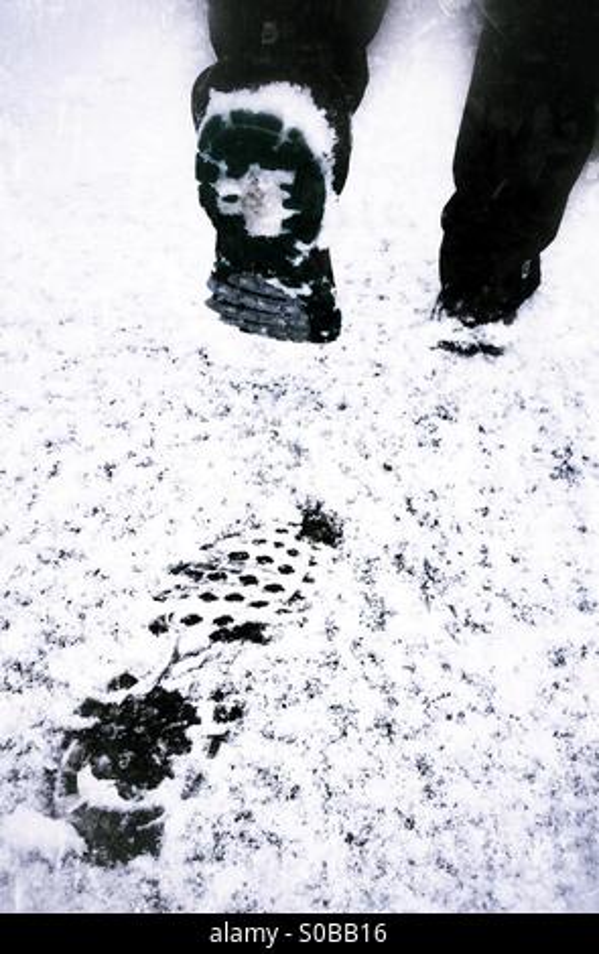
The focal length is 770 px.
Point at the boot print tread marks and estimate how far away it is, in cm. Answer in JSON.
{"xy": [173, 699], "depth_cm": 52.1}
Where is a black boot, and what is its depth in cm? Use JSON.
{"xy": [269, 212], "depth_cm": 62.9}
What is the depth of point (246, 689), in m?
0.53
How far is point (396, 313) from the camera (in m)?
0.80
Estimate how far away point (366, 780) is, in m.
0.49
